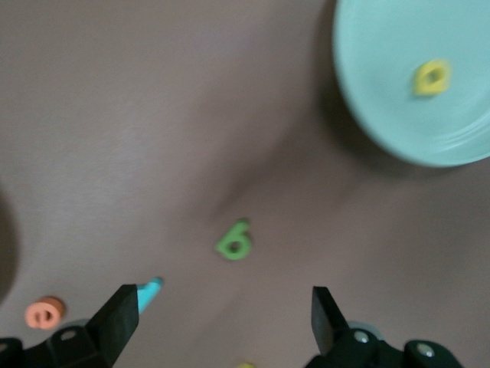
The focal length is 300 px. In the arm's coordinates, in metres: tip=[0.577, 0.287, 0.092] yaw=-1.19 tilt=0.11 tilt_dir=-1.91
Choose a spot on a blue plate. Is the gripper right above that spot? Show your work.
Blue plate: at (385, 38)
Spot straight below the gripper: (224, 236)
Error right in the picture ≈ 0.129 m
Error up in the picture ≈ 0.157 m
Picture right, in the arm's axes = (cos(yaw), sin(yaw)) = (cos(-1.19), sin(-1.19)) = (0.372, -0.928)
Picture up, in the arm's axes = (-sin(yaw), cos(yaw)) = (0.928, 0.372)
Move = error right × picture right + error up × picture up = 0.129 × (0.372, -0.928) + 0.157 × (0.928, 0.372) = (0.194, -0.061) m
Target = tip + move = (0.577, 0.287) + (0.194, -0.061) = (0.771, 0.226) m
Length of the move = √(0.194² + (-0.061)²) = 0.203 m
Lined up (within 0.02 m)? 0.203 ≥ 0.02, so no
